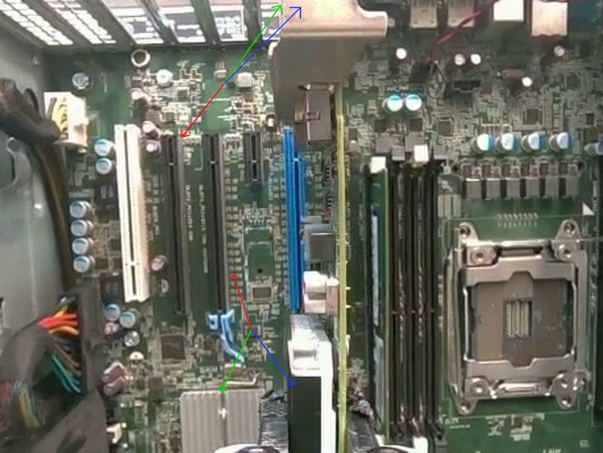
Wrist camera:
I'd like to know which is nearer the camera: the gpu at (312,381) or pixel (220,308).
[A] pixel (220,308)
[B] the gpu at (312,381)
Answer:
B
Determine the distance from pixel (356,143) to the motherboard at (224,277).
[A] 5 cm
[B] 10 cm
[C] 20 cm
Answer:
B
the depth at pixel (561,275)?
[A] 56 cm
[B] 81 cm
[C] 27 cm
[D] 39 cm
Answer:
C
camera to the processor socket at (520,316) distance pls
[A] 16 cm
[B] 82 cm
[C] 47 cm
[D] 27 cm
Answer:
D
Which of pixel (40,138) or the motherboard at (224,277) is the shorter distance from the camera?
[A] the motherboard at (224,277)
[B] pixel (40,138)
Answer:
B
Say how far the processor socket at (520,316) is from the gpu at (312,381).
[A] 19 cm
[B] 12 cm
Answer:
A
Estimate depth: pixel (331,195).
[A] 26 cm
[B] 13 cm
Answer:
A
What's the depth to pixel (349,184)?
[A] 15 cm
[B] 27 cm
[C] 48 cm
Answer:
B
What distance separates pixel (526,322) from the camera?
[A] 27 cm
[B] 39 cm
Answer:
A
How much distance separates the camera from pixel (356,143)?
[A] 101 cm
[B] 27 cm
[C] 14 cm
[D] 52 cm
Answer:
B
